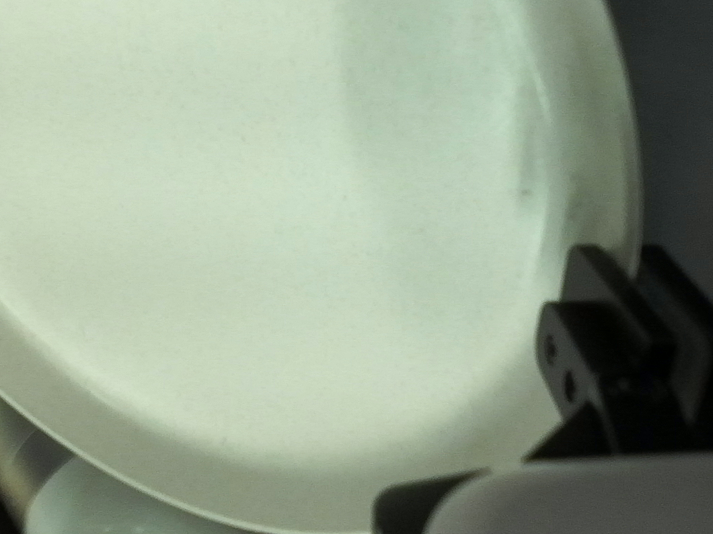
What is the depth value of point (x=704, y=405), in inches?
4.9 in.
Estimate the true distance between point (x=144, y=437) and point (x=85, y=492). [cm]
13.0 cm.
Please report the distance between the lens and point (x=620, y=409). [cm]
11.2 cm.
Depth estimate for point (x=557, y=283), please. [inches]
6.7 in.
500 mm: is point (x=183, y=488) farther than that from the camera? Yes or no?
No.
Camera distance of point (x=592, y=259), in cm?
14.9 cm.
